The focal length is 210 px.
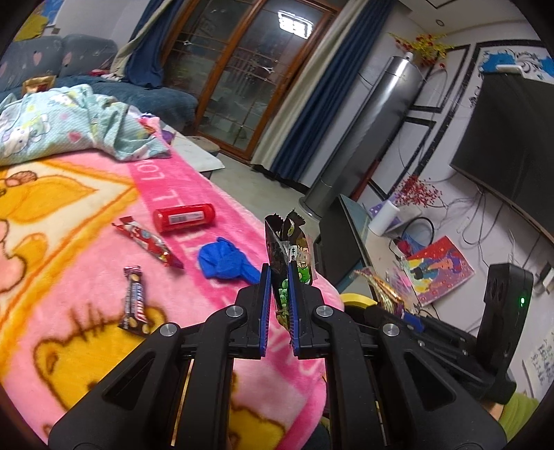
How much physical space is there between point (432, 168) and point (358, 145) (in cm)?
71.2

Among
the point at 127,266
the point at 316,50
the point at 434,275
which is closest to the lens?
the point at 127,266

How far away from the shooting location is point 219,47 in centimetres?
178.3

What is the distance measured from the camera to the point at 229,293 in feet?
0.801

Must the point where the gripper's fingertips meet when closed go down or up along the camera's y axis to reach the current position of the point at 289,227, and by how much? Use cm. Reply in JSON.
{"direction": "up", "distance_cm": 3.1}

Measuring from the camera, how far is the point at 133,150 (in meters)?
0.357

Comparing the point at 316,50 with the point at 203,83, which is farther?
the point at 203,83

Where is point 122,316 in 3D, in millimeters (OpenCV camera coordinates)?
(-147, 92, 148)

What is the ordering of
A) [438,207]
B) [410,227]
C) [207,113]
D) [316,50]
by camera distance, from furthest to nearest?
[207,113] → [316,50] → [410,227] → [438,207]

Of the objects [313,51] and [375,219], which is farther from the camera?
[313,51]

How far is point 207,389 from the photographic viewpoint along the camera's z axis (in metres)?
0.041

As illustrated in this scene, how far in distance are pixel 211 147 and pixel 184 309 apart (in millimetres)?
1598

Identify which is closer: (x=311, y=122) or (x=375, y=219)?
(x=375, y=219)

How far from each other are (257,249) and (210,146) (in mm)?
1484

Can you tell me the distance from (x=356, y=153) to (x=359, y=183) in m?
0.335

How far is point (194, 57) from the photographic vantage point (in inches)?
72.96

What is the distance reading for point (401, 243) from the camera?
3.366 feet

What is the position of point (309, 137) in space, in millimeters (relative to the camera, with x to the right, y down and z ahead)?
(315, -816, 1967)

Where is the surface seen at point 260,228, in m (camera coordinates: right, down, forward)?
(-0.029, 0.014, 0.390)

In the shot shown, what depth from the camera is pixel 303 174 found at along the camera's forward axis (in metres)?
2.277

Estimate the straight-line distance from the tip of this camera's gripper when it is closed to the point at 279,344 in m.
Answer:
0.135

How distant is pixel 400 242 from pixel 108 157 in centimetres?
128.0

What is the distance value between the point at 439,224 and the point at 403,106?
4.206ft

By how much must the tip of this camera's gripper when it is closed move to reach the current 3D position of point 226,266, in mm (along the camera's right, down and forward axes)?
(-60, 20, 117)

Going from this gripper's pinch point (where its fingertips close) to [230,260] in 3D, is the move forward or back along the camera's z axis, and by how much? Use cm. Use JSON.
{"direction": "forward", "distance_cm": 12.4}

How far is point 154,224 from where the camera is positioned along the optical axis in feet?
0.850

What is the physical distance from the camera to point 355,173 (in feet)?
6.093
